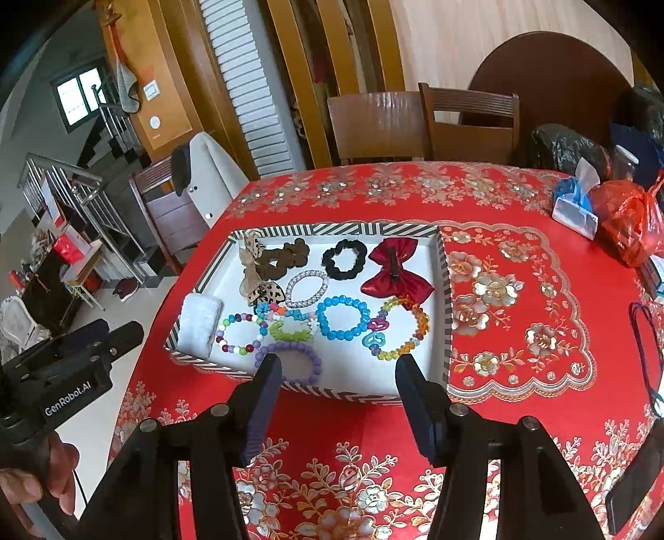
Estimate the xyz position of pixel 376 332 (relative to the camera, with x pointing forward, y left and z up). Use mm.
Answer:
(272, -45, -41)

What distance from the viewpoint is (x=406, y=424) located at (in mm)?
208

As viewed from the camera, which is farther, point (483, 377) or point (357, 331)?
point (357, 331)

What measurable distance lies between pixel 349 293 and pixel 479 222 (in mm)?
252

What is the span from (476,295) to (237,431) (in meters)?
0.294

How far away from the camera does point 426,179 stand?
18.39 inches

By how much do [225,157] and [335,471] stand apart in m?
0.934

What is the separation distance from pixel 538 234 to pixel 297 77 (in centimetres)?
95.8

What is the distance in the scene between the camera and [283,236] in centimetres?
38.7

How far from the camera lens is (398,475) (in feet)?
0.587

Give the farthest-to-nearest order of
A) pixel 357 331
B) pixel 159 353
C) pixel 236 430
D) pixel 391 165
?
1. pixel 391 165
2. pixel 159 353
3. pixel 357 331
4. pixel 236 430

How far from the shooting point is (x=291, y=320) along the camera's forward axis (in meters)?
0.305

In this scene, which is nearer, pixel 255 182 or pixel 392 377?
pixel 392 377

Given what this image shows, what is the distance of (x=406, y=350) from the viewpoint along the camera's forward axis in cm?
25.2

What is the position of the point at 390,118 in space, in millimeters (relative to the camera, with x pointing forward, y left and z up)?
(759, -203, 645)

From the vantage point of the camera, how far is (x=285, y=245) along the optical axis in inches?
14.13

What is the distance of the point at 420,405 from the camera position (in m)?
0.082
